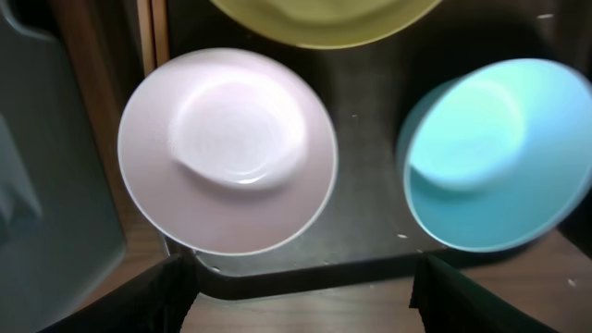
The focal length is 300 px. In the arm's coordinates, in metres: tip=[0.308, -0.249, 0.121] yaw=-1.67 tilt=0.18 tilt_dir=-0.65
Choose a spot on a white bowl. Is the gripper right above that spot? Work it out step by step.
White bowl: pixel (227, 143)
Where the gripper would land: (280, 161)
Gap right in the image ≈ -0.037 m
Gap up in the image ≈ 0.013 m
Image right, in the arm's axes = (cos(yaw), sin(yaw)) = (cos(-1.67), sin(-1.67)) = (-0.099, -0.995)
Image up, in the arm's axes = (-sin(yaw), cos(yaw)) = (0.995, -0.099)
Move = gap right × image right + gap up × image up = -0.037 × (-0.099, -0.995) + 0.013 × (0.995, -0.099) = (0.017, 0.036) m
New position = tip + move = (0.308, -0.249) + (0.017, 0.036) = (0.325, -0.213) m
Distance to move = √(0.017² + 0.036²) = 0.040 m
Lined up (within 0.02 m)? 0.040 ≥ 0.02, so no
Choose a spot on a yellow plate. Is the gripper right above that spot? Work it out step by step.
Yellow plate: pixel (305, 23)
Where the gripper would land: (280, 161)
Gap right in the image ≈ 0.015 m
Gap up in the image ≈ 0.090 m
Image right, in the arm's axes = (cos(yaw), sin(yaw)) = (cos(-1.67), sin(-1.67)) = (-0.099, -0.995)
Image up, in the arm's axes = (-sin(yaw), cos(yaw)) = (0.995, -0.099)
Move = gap right × image right + gap up × image up = 0.015 × (-0.099, -0.995) + 0.090 × (0.995, -0.099) = (0.088, -0.024) m
New position = tip + move = (0.308, -0.249) + (0.088, -0.024) = (0.396, -0.273) m
Distance to move = √(0.088² + (-0.024)²) = 0.091 m
Lined up (within 0.02 m)? 0.091 ≥ 0.02, so no
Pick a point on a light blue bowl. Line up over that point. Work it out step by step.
Light blue bowl: pixel (494, 148)
Where the gripper would land: (280, 161)
Gap right in the image ≈ 0.157 m
Gap up in the image ≈ 0.010 m
Image right, in the arm's axes = (cos(yaw), sin(yaw)) = (cos(-1.67), sin(-1.67)) = (-0.099, -0.995)
Image up, in the arm's axes = (-sin(yaw), cos(yaw)) = (0.995, -0.099)
Move = gap right × image right + gap up × image up = 0.157 × (-0.099, -0.995) + 0.010 × (0.995, -0.099) = (-0.006, -0.157) m
New position = tip + move = (0.308, -0.249) + (-0.006, -0.157) = (0.302, -0.406) m
Distance to move = √((-0.006)² + (-0.157)²) = 0.157 m
Lined up already (within 0.02 m)? 0.157 ≥ 0.02, so no
